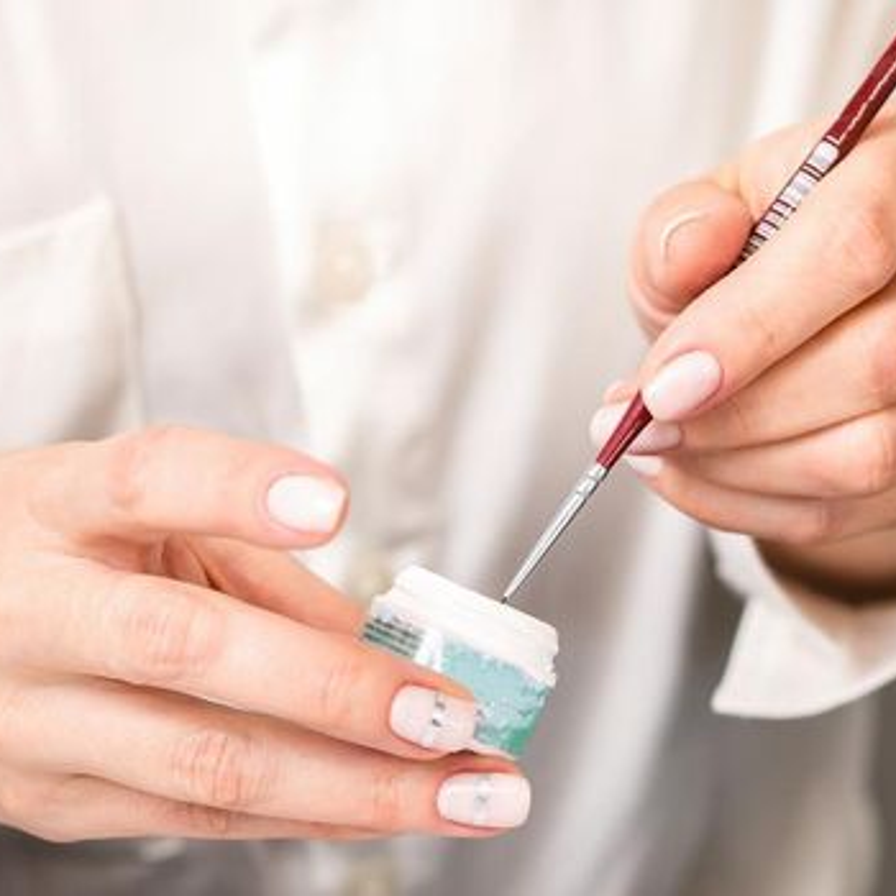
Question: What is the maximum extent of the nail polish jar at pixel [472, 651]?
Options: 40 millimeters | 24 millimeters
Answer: 40 millimeters

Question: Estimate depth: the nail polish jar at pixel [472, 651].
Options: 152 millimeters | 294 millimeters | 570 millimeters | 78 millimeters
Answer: 570 millimeters

